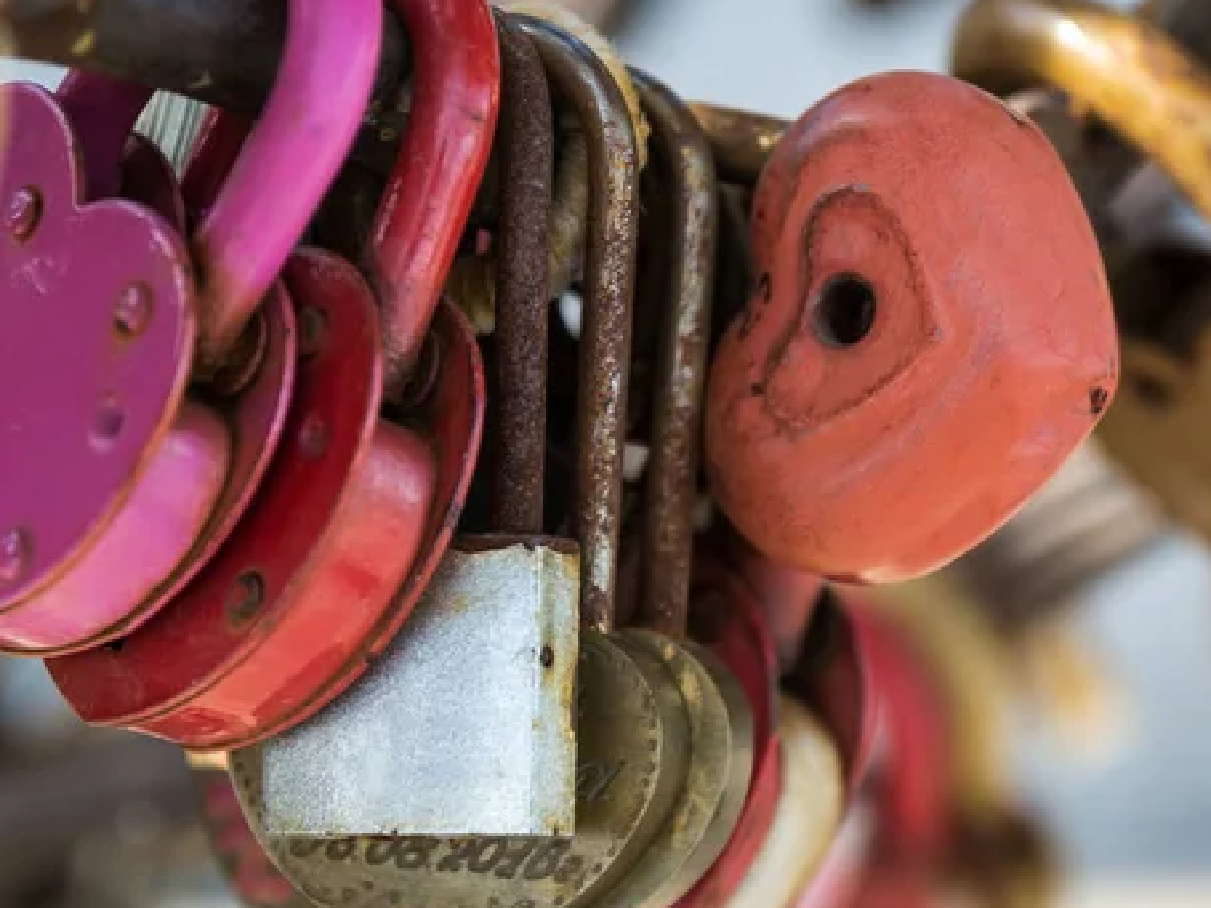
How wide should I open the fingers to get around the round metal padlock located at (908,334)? approximately 5.4 cm
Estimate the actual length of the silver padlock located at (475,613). approximately 7.7 cm
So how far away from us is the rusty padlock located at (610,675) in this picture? approximately 30.5 cm
